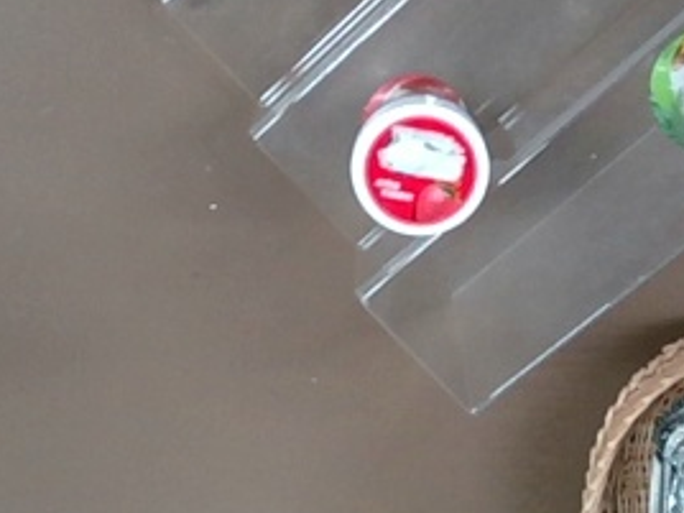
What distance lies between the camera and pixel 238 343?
60.9 centimetres

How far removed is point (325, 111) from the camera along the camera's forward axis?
55.7 cm

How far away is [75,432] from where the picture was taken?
63.5cm

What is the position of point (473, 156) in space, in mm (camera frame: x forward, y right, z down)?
(390, 53, -40)

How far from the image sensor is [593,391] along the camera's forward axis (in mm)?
608

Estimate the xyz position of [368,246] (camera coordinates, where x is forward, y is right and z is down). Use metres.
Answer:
(0.559, 0.016, -0.006)

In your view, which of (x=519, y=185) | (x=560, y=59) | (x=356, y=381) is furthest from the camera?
(x=356, y=381)

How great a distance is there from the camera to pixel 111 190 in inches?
22.89

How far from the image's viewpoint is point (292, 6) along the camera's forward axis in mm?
541

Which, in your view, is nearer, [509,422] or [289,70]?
[289,70]

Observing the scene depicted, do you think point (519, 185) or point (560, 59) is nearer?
point (519, 185)

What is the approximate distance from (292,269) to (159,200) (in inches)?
3.43

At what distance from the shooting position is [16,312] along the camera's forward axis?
2.001 feet

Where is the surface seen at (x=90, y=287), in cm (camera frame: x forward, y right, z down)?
(60.2, -15.0, 1.8)

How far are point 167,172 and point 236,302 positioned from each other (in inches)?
3.48

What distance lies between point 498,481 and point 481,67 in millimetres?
267

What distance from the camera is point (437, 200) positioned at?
0.397 metres

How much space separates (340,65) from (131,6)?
0.389 ft

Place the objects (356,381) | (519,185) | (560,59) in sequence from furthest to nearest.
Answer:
(356,381), (560,59), (519,185)

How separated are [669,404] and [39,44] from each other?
40.8cm

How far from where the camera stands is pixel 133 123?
56.8cm

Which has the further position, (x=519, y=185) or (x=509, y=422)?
(x=509, y=422)

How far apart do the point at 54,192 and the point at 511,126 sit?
0.267 metres
